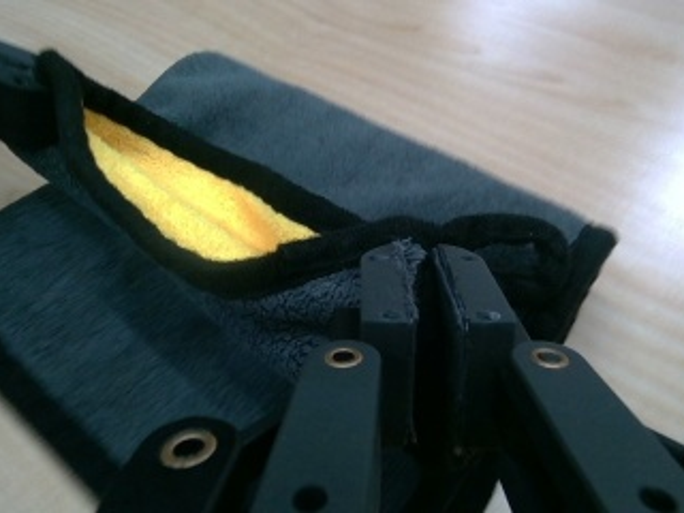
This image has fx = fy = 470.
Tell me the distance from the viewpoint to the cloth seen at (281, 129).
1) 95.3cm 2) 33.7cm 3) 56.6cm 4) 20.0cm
4
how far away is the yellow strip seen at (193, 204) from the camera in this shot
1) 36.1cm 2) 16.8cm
2
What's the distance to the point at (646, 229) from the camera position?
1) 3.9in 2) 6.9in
2
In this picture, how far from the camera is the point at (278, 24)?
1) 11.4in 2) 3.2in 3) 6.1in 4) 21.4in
1
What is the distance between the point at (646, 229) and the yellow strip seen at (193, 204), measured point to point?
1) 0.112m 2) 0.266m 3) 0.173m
3
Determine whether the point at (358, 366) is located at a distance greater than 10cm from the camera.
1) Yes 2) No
2
